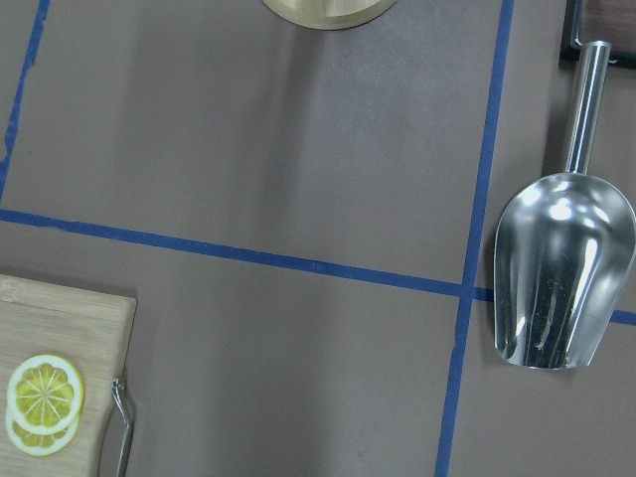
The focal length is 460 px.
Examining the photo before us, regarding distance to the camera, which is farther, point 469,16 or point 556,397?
point 469,16

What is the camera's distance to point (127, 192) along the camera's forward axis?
1.265 feet

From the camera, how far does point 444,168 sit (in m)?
0.376

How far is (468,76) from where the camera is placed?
1.256ft

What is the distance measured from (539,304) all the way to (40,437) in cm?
38.9

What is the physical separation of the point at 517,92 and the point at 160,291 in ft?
1.103

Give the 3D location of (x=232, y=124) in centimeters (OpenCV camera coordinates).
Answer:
(-7.4, -9.5, 38.8)

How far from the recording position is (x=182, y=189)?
0.384 m

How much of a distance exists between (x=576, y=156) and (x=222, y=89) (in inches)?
11.16

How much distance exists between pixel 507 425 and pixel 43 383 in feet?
1.177

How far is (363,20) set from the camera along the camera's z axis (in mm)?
391

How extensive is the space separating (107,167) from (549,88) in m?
0.374

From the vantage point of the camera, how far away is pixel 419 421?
357 mm

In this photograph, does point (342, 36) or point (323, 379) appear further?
point (342, 36)

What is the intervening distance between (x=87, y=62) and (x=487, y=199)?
36.0 cm

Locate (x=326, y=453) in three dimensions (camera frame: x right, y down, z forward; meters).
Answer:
(0.006, 0.169, 0.358)

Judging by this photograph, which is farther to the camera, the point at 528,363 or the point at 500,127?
the point at 500,127

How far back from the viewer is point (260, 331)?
0.370 metres

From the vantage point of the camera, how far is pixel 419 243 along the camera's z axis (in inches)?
14.60

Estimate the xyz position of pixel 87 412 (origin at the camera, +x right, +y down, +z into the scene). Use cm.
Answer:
(-17.8, 13.6, 35.4)

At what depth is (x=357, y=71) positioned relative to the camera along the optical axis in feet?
1.271
